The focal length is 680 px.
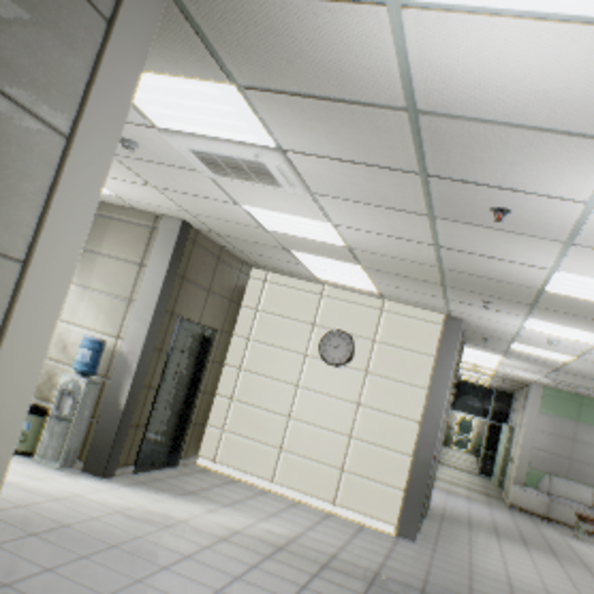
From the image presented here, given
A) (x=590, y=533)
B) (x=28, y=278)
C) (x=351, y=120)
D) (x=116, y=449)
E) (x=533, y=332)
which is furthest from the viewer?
(x=590, y=533)

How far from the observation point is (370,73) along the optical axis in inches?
125

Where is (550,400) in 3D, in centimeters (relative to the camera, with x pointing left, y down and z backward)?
(-669, 263, -1915)

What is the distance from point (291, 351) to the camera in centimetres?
1127

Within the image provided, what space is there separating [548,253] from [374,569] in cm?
437

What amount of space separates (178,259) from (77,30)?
256 inches

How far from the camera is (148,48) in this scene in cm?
275

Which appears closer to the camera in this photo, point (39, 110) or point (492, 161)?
point (39, 110)

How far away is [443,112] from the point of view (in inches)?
134

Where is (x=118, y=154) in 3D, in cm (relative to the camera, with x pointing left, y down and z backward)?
(168, -135, -619)

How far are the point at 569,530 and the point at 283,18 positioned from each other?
1760cm

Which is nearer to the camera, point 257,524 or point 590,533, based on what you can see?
point 257,524

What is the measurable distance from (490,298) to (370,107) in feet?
17.0

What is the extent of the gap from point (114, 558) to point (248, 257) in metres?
5.57

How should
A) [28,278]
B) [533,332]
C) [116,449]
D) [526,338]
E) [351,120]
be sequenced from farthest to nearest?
[526,338] → [533,332] → [116,449] → [351,120] → [28,278]

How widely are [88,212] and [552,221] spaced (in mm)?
3296

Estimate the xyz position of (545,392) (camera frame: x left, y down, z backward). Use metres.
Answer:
(-6.60, 2.41, -19.20)

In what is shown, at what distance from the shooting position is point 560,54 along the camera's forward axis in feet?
8.57

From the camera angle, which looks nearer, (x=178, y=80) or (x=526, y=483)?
(x=178, y=80)

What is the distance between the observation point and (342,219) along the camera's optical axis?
6300 millimetres

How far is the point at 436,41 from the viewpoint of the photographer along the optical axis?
2.74m

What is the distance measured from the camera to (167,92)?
4155 mm

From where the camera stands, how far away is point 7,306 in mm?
2389
